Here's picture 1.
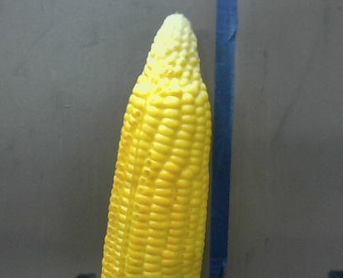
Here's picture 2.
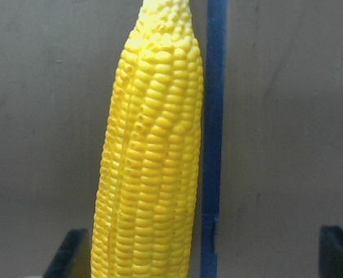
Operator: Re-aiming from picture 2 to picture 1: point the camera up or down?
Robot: Up
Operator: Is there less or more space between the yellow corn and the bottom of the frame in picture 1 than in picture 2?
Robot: Less
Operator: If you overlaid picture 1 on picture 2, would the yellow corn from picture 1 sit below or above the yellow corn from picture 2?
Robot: Below
